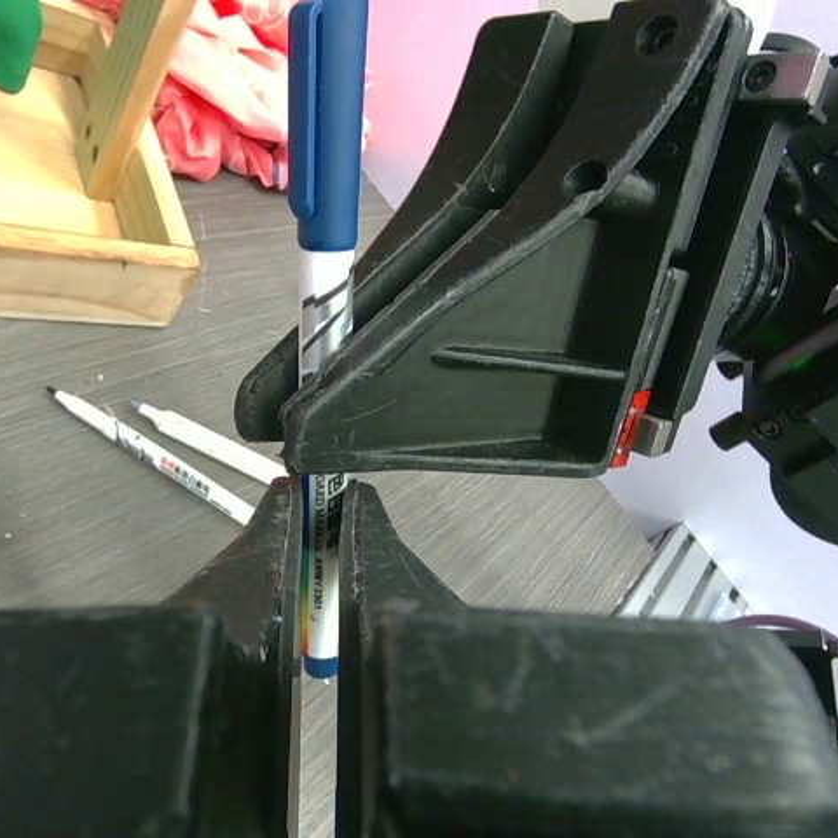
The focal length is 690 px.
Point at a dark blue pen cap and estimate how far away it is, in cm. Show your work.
Pixel: (323, 27)
Edges: (290, 124), (360, 126)
Apparent size = √((360 − 290)² + (126 − 124)²) = 70 px
Actual size ≈ 1.1 cm
Distance from the camera = focal length × actual size ÷ apparent size = 690 × 1.1 ÷ 70 = 10.8 cm
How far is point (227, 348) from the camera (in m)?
0.429
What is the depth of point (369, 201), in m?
0.635
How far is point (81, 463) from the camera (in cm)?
33.1
